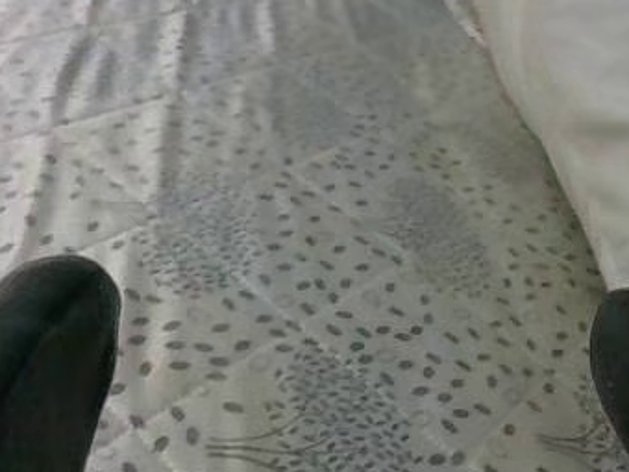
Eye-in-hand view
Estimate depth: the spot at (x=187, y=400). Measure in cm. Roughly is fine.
That's 31cm.
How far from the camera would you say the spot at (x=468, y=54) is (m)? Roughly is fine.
Its depth is about 0.67m.
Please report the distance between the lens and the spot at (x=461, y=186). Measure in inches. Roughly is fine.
It's 20in away.
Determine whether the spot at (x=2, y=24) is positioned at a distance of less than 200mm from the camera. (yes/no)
no
